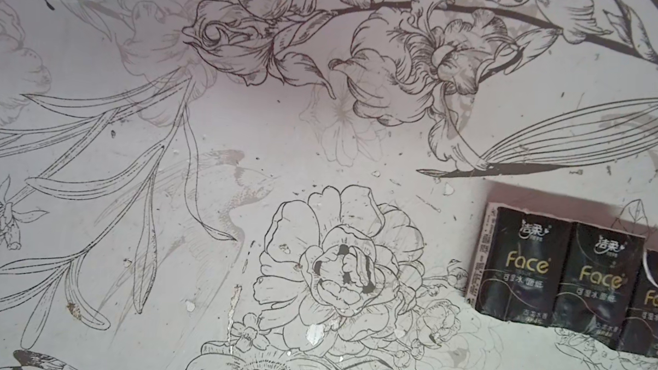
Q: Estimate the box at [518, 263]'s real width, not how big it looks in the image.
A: 4.8 cm
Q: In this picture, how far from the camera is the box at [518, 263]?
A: 21.4 cm
